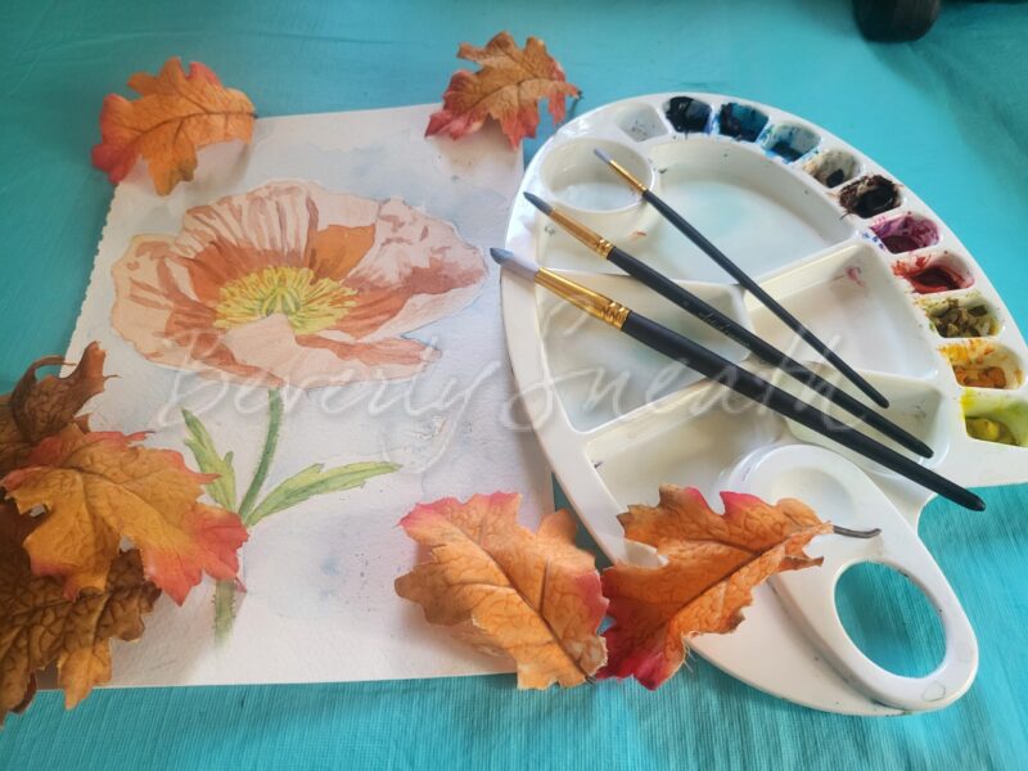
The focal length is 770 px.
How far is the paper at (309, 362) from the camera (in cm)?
36.3
